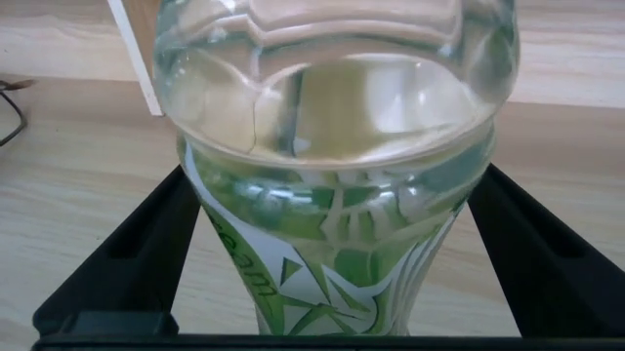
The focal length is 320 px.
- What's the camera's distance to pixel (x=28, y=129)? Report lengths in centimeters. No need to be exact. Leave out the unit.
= 37
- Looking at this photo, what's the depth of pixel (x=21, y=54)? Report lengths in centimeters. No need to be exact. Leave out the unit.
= 52
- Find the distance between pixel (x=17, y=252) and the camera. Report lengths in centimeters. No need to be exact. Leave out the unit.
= 22
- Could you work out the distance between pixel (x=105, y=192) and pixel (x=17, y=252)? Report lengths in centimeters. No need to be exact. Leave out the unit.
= 7
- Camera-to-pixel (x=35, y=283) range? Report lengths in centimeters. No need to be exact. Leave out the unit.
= 20
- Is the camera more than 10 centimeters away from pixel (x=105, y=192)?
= yes
